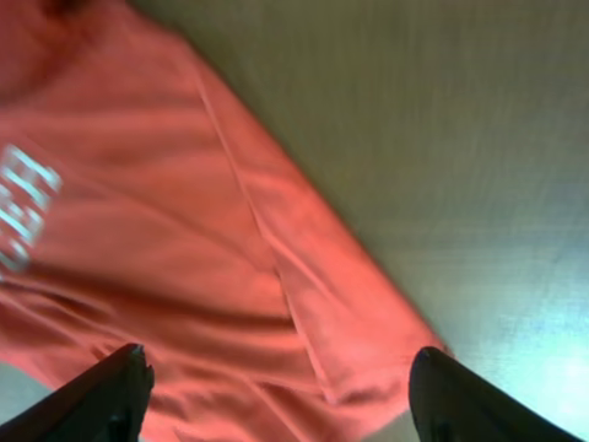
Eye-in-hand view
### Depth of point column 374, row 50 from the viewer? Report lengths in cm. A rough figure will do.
26 cm from the camera.

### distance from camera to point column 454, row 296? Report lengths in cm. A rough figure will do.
It's 29 cm away.

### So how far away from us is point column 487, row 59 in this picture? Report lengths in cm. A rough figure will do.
It's about 25 cm away.

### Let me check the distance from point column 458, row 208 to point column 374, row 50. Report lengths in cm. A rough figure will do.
About 12 cm.

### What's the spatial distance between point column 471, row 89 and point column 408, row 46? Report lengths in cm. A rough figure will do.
About 5 cm, straight-line.

